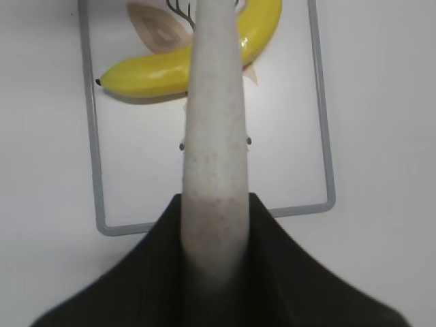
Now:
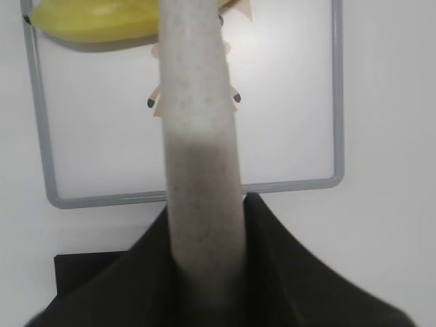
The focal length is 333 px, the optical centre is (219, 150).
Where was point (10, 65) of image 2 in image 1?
[72, 114]
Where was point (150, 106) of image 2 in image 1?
[181, 149]
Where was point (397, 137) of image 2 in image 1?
[374, 171]
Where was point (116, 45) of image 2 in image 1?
[158, 100]
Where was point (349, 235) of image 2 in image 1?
[342, 251]
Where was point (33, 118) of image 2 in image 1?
[88, 156]
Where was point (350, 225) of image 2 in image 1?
[342, 243]
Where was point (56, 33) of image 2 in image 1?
[118, 91]
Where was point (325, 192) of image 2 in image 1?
[321, 215]
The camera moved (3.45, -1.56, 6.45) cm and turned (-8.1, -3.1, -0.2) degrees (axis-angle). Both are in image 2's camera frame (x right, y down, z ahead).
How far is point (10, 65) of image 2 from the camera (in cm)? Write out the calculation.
Match in image 1: (72, 114)
Lens distortion: small
With the camera's turn undone = (72, 114) rotated by (8.1, 3.1, 0.2) degrees = (90, 66)
Disparity in x = 90 - 10 = 80 px
Pixels from centre = 90 - 219 = -129 px
Depth = (focal length * move right - pixels from centre * move ahead) / disparity = (333 * 3.45 - (-129) * 6.45) / 80 = (1148.85 - (-832.05)) / 80 = 1980.9 / 80 = 24.8 cm
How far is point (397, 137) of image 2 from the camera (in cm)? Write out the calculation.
Match in image 1: (374, 171)
Lens distortion: small
With the camera's turn undone = (374, 171) rotated by (8.1, 3.1, 0.2) degrees = (397, 124)
Disparity in y = 124 - 137 = -13 px
Pixels from centre = 124 - 150 = -26 px
Depth = (focal length * move down - pixels from centre * move ahead) / disparity = (333 * (-1.56) - (-26) * 6.45) / (-13) = (-519.48 - (-167.7)) / (-13) = -351.78 / (-13) = 27.1 cm
